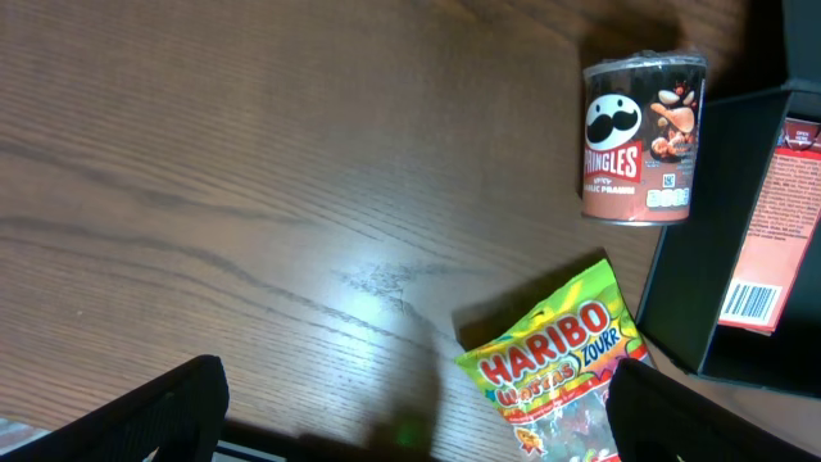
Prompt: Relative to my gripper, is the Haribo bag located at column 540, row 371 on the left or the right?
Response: Should be right.

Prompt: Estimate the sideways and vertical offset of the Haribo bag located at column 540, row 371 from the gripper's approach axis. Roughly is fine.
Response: It's 10 cm right and 17 cm down.

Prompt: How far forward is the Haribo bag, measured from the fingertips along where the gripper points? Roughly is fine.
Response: 17 cm forward.

